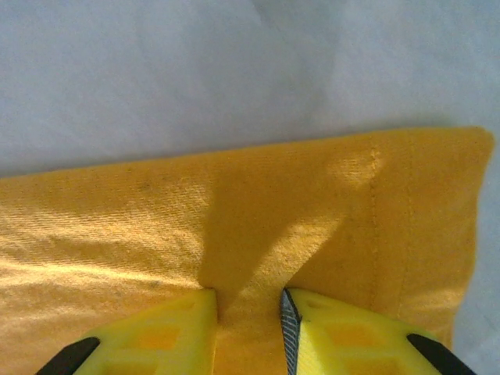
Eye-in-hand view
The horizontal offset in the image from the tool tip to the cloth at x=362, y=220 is 3 cm right.
